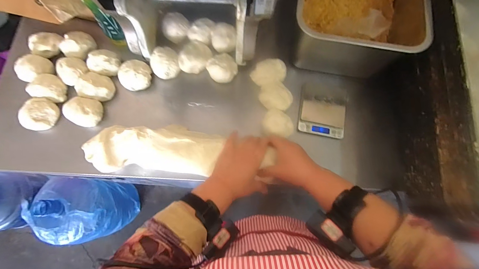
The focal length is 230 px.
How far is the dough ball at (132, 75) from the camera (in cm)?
53.6
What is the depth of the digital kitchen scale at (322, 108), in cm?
53.7
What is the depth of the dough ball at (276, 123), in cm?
51.0
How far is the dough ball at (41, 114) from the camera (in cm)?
51.7
